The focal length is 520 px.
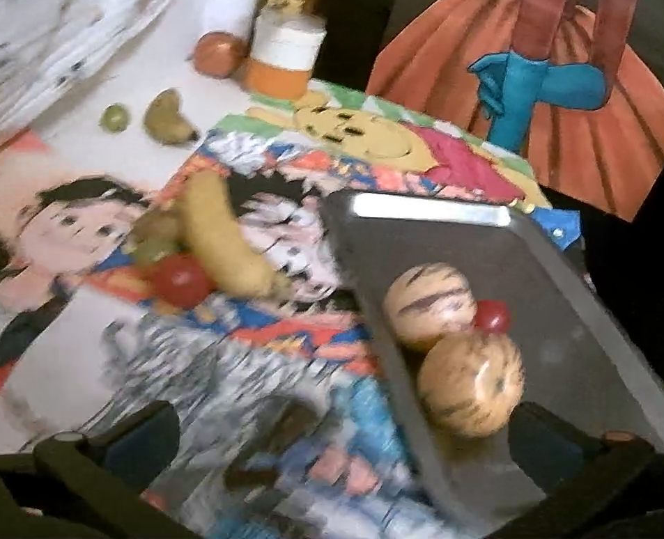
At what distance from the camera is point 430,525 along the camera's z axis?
201 millimetres

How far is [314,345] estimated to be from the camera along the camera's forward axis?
0.278 meters

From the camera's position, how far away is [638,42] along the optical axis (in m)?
0.729

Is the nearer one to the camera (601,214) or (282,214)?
(282,214)

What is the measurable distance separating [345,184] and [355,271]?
0.140m

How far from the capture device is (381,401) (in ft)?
0.834

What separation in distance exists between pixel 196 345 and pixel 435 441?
12.5cm

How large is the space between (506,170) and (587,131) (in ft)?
1.118

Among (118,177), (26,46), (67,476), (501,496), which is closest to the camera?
(67,476)

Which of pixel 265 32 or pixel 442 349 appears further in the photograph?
pixel 265 32

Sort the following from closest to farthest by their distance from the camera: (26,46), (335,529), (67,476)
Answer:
(67,476) < (335,529) < (26,46)

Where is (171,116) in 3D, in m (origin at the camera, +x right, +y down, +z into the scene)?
(-0.140, -0.133, 0.422)

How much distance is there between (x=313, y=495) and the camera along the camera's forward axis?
0.194 m

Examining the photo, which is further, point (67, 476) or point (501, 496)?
point (501, 496)

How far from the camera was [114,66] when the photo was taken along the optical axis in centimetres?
45.6

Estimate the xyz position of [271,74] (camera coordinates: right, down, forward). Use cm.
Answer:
(-7.1, -22.7, 56.9)

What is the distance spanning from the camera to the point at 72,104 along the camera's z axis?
1.329 feet

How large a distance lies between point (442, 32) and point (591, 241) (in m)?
0.508

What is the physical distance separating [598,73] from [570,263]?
1.881ft

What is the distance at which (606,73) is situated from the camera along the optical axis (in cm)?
77.3

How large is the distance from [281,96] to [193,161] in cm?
21.9

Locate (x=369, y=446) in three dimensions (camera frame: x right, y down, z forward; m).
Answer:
(0.017, 0.080, 0.226)

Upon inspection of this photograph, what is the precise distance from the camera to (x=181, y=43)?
591 millimetres
